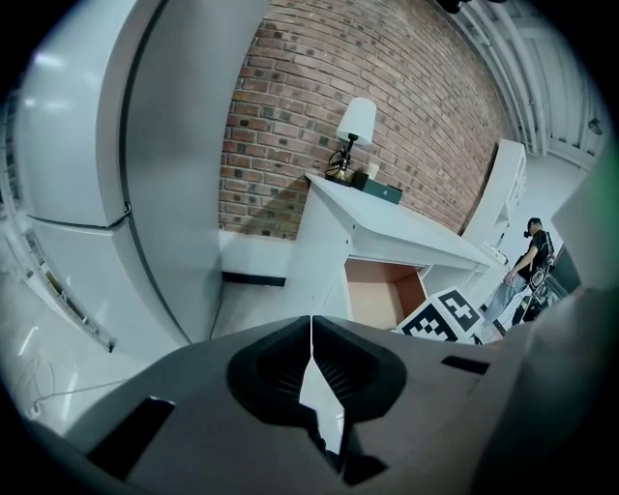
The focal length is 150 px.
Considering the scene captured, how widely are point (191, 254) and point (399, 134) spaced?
1.187 meters

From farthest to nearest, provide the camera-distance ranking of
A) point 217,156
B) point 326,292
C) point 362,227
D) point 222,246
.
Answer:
point 222,246
point 217,156
point 326,292
point 362,227

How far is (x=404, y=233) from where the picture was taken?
0.241 m

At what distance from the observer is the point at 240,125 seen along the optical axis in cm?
52.0

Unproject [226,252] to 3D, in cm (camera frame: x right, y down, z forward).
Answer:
(-53.5, 4.4, 84.6)

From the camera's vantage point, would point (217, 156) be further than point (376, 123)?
No

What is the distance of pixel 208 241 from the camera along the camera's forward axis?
58.7 centimetres

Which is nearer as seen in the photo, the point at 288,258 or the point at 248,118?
the point at 248,118

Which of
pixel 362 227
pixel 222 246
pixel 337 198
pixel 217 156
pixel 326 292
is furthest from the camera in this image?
pixel 222 246

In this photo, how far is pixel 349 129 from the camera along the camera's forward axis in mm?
506

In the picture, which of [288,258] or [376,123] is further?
[288,258]

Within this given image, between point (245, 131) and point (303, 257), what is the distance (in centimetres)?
65.2

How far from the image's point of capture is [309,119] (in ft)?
1.864

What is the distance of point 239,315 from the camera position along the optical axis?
2.674 ft

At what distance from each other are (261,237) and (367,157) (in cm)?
77.4

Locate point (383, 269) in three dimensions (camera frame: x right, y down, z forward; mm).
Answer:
(220, 72, 419)

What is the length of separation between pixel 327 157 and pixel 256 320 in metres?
1.037

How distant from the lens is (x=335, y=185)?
0.546 meters

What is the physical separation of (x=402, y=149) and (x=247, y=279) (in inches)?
53.23

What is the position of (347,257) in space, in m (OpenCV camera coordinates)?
(0.077, 0.025, 0.305)

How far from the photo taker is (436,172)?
83.7 centimetres

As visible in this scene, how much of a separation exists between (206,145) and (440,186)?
1.501 m

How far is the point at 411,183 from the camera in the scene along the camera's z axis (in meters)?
0.856
